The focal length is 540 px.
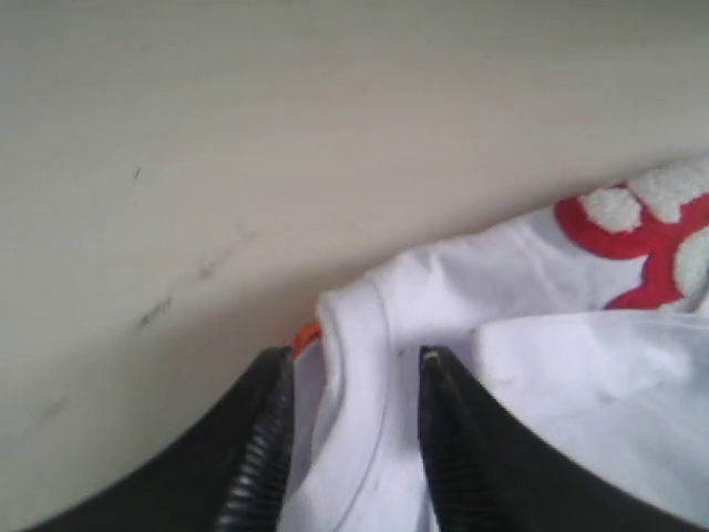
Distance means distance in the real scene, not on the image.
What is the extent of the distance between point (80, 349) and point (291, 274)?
80 millimetres

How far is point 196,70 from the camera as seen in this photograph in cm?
22.2

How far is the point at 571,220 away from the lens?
20.7cm

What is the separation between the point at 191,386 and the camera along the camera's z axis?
20.1 cm

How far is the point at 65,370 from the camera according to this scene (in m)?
0.196

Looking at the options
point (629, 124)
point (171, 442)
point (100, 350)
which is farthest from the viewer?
point (629, 124)

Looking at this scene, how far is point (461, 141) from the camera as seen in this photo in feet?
0.765

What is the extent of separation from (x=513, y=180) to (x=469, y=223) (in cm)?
2.8

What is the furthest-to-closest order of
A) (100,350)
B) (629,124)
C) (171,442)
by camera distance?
1. (629,124)
2. (100,350)
3. (171,442)

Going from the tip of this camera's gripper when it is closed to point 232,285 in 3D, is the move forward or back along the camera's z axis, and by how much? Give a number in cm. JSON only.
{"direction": "forward", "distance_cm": 9.0}

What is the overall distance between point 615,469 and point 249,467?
0.158 metres

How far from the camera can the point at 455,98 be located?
23.6 centimetres

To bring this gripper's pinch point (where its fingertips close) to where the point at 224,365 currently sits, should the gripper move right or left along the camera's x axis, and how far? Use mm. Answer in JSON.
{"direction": "left", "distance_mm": 49}

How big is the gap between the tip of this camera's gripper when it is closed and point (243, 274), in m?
0.103

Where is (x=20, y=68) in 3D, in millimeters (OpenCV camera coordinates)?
(-128, -67, 212)

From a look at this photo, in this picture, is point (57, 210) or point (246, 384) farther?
point (57, 210)

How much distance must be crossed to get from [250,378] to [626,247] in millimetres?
161

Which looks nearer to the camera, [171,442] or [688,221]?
[171,442]

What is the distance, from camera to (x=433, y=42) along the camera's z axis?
239 millimetres

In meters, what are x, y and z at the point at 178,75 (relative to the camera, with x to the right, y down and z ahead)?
(-0.070, -0.066, 0.221)

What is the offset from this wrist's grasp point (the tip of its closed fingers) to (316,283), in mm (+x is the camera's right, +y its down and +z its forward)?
(-16, -15, 95)

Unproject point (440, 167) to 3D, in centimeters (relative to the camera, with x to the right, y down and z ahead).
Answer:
(3.7, -3.1, 23.0)

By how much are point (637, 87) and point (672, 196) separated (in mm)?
64

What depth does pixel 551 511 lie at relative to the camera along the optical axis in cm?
6.1

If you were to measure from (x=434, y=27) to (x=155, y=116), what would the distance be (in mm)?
125

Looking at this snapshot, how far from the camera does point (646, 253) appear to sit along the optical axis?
20.5cm
